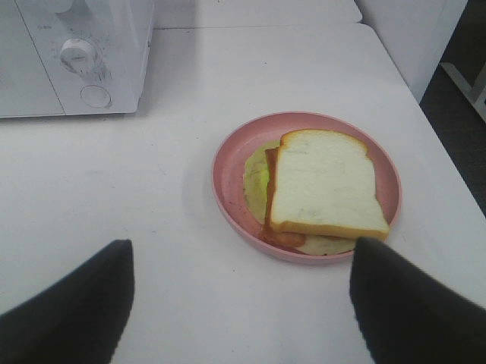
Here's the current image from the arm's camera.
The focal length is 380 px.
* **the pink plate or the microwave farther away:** The pink plate
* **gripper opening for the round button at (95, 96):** 35 mm
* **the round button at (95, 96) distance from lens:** 483 mm
